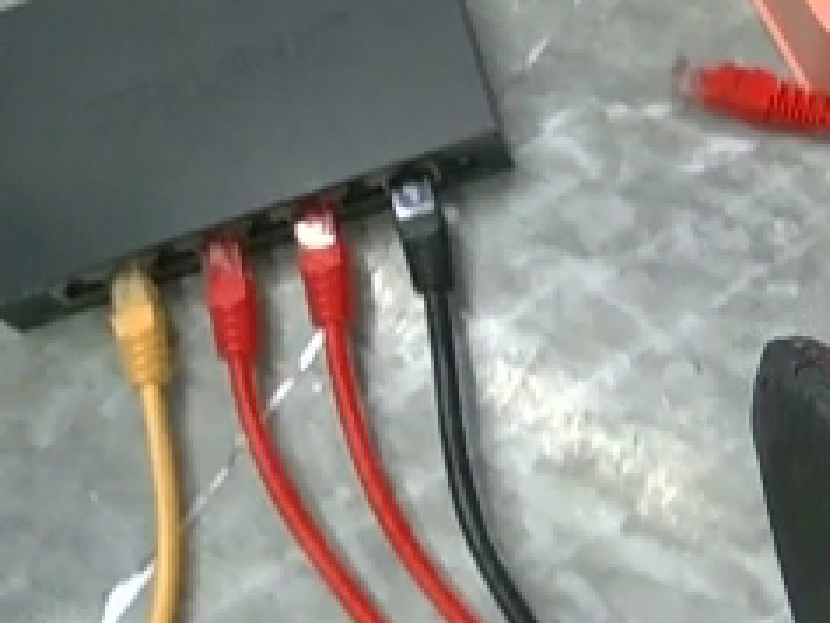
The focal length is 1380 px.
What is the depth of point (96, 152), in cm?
40.7
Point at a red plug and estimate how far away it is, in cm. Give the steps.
Position in the image: (229, 295)
Opposite edges: (220, 240), (245, 367)
Size in the image = sqrt((245 - 220)^2 + (367 - 240)^2) = 129 px
True size ≈ 3.7 cm
Distance = focal length * true size / size in the image = 1380 * 3.7 / 129 = 39.6 cm
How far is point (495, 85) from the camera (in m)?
0.410
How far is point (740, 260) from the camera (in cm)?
36.9
